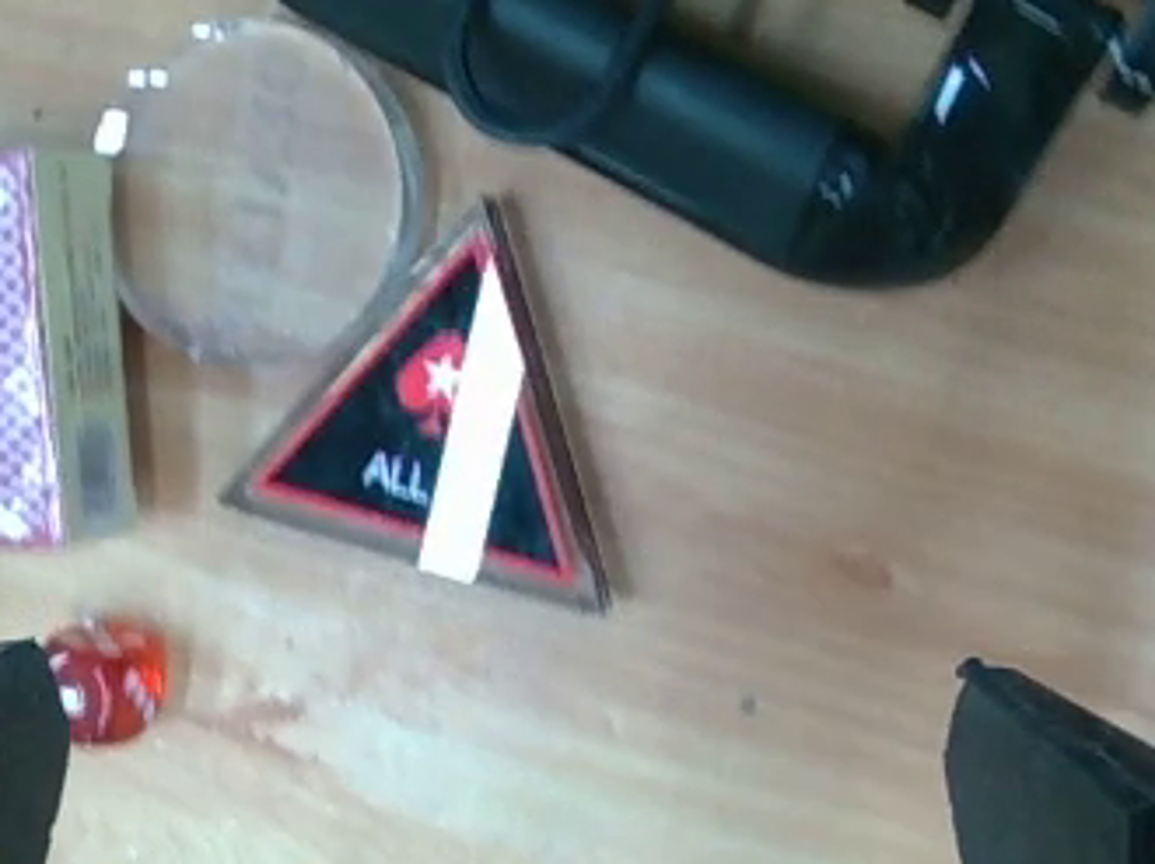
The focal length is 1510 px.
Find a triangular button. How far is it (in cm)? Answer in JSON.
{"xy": [414, 466], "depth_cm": 24.8}
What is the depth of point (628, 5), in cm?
22.3
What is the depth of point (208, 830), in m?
0.277
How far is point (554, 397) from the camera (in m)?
0.247
